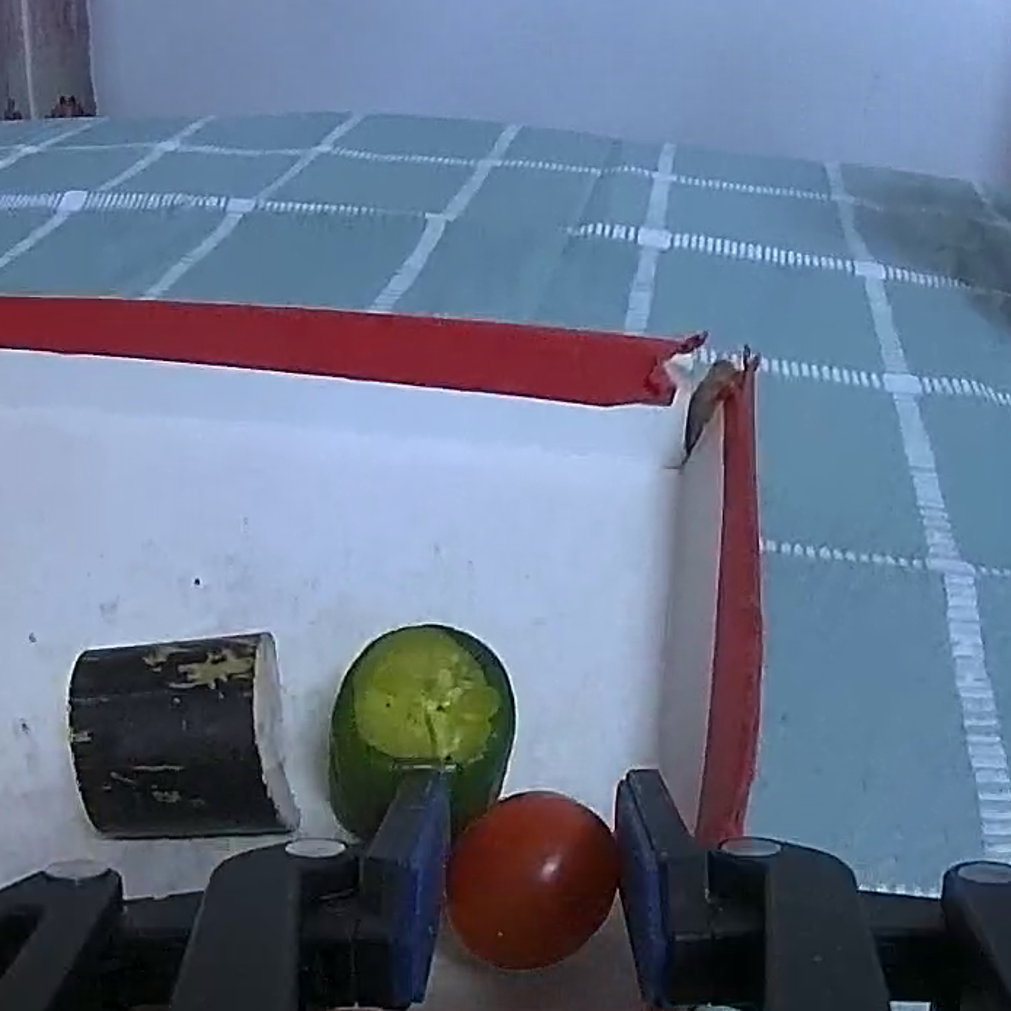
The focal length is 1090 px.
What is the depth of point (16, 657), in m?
0.217
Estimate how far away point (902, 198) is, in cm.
52.4
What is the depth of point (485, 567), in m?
0.248
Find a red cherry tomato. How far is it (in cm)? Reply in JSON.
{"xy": [529, 877], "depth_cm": 12.7}
